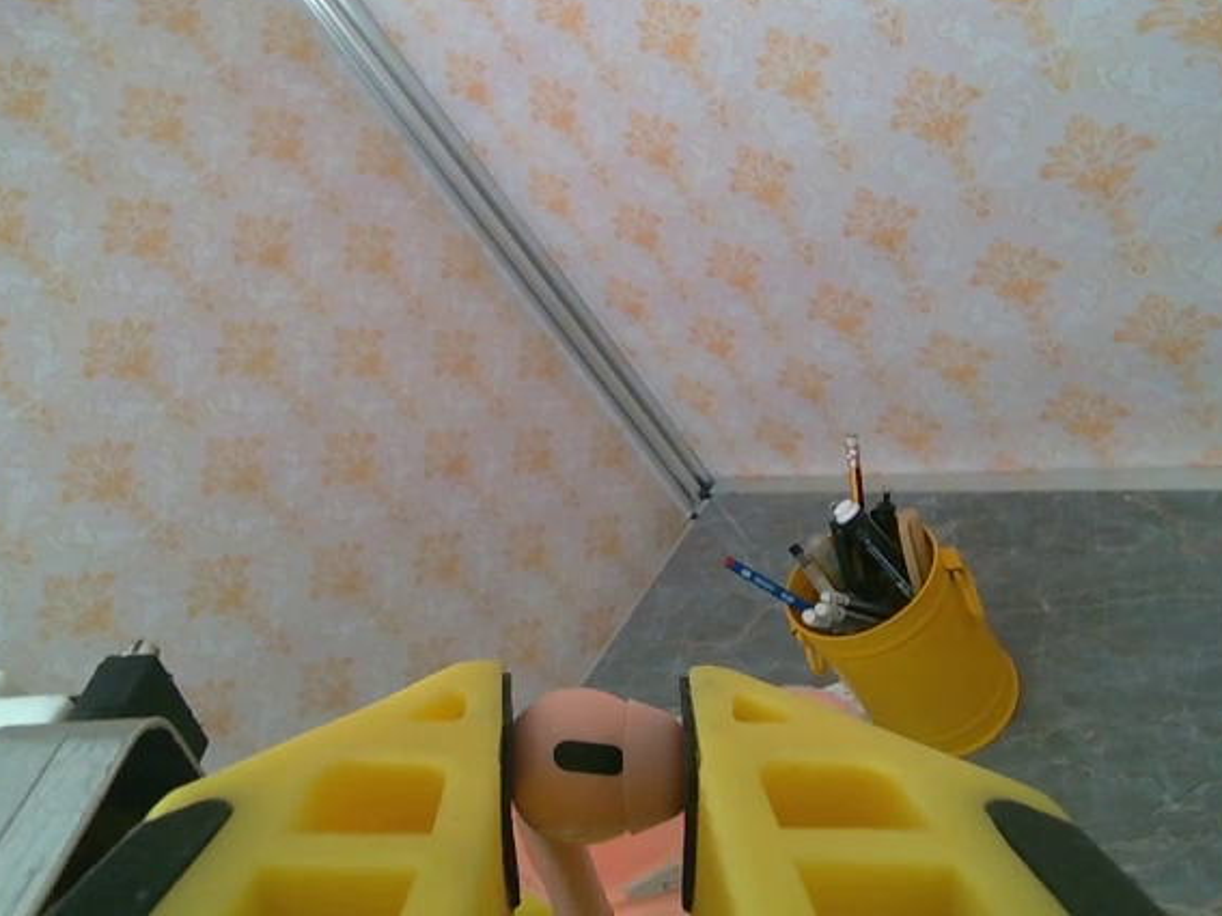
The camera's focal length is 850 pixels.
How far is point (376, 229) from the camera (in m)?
0.765
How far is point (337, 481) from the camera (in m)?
0.722
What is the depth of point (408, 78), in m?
0.771
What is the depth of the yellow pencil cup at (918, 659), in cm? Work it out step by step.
Physical size ≈ 8.5 cm
Edges: (857, 695), (986, 621)
Size in the image = √((986 - 857)² + (695 - 621)²) = 149 px
Depth = focal length × physical size / size in the image = 850 × 8.5 / 149 = 48.5 cm
